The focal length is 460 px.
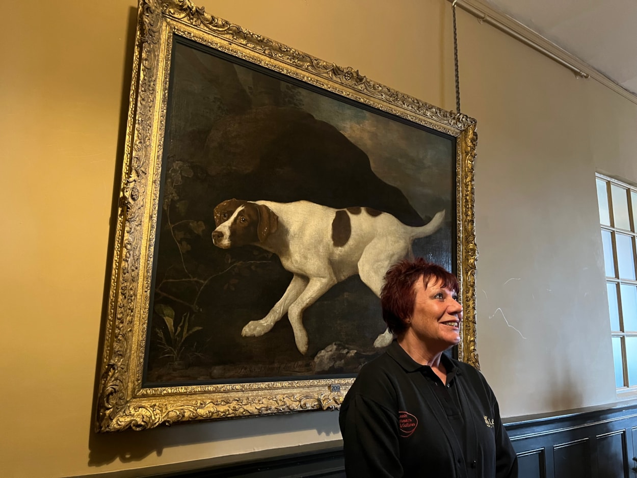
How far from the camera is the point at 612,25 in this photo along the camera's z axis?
11.5ft

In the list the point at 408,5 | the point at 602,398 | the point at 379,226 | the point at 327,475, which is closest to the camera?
the point at 327,475

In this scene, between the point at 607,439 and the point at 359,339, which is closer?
the point at 359,339

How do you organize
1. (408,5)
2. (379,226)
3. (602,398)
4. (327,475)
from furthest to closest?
(602,398)
(408,5)
(379,226)
(327,475)

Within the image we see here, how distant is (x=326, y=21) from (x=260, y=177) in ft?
3.37

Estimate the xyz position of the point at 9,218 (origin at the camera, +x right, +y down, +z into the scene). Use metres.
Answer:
(-1.05, -0.07, 1.55)

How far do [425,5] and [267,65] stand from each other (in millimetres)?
1396

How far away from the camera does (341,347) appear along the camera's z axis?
6.94ft

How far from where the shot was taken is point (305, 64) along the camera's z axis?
2195mm

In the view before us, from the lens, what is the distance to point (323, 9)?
2.43 metres

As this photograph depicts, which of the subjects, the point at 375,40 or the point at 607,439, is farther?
the point at 607,439

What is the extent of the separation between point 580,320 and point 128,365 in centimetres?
306

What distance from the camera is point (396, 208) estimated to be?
2408 mm

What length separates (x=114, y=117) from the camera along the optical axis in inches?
69.9

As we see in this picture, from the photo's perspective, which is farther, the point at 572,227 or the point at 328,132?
the point at 572,227

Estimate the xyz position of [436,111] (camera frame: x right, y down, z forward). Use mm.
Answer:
(685, -738, 2643)

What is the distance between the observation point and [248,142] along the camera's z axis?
2002 mm

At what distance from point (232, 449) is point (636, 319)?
3.77 meters

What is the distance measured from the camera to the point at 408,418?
140 cm

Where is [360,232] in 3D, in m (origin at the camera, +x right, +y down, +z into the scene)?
(0.21, -0.03, 2.26)

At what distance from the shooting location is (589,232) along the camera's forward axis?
354 centimetres

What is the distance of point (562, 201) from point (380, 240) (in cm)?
187

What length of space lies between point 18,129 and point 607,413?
12.6 ft
